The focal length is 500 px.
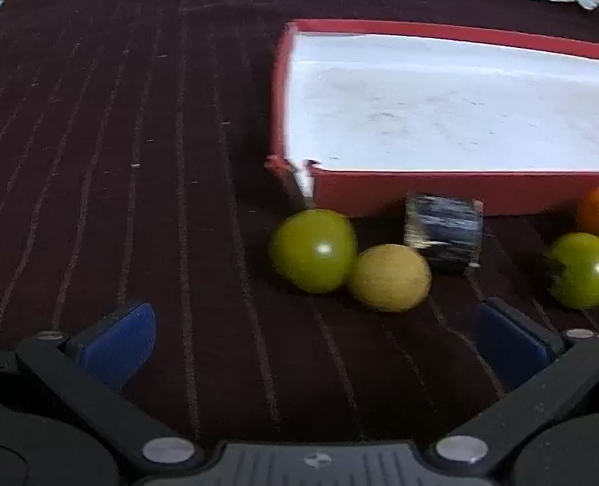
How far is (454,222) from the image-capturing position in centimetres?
19.8

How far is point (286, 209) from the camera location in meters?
0.244

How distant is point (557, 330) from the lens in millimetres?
189

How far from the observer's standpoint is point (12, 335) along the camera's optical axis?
169 millimetres

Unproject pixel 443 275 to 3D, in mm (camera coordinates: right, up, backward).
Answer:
(62, -15, -213)

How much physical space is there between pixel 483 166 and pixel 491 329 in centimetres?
17.6

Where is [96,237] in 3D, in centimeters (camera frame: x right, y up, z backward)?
(-9.5, 0.1, -22.1)

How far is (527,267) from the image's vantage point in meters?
0.218

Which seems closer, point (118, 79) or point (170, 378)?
point (170, 378)

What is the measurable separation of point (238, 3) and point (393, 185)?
1.189ft

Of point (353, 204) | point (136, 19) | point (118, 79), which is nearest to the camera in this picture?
point (353, 204)

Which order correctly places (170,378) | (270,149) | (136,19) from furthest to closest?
(136,19), (270,149), (170,378)

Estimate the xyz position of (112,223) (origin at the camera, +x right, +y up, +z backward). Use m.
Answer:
(-0.090, 0.008, -0.229)

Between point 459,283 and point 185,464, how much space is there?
0.560ft

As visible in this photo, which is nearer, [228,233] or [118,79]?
[228,233]

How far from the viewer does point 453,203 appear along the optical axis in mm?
203

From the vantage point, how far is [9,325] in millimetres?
173

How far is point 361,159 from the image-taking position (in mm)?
275

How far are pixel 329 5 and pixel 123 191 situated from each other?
350 mm

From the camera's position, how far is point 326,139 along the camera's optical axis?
28.9cm

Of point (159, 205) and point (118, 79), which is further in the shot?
point (118, 79)

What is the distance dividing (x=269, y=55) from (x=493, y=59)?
0.603ft

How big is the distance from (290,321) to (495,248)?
10.6 cm
